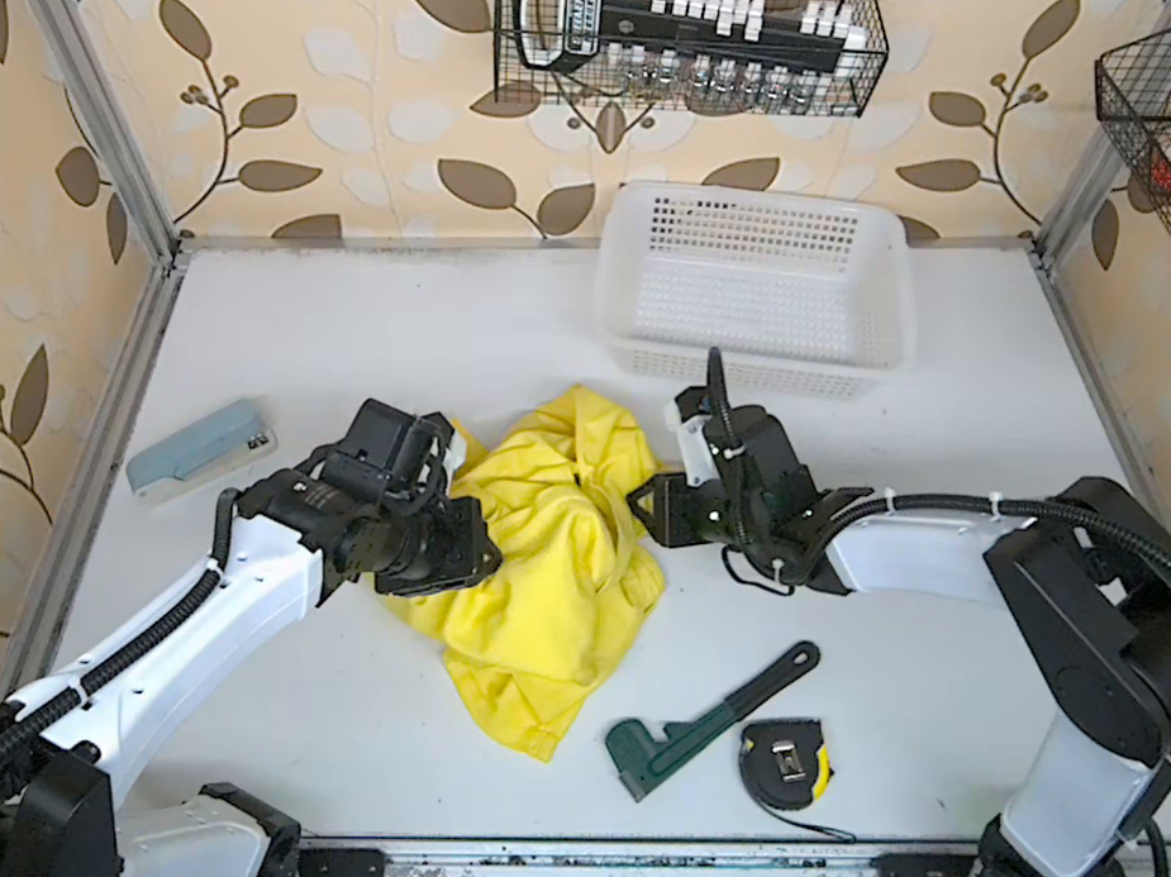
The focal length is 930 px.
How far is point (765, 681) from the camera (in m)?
0.856
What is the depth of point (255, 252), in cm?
122.3
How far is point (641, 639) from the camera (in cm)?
89.2
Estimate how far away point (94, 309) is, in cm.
107.2
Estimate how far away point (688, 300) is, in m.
1.170
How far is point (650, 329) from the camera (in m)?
1.141
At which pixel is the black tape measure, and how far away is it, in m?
(771, 749), 0.803 m
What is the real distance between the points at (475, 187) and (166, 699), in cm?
82.4
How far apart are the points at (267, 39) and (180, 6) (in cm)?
9.4
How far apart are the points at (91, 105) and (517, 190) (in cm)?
50.7
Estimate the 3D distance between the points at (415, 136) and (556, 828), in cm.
76.7
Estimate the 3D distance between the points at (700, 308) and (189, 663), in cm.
80.1
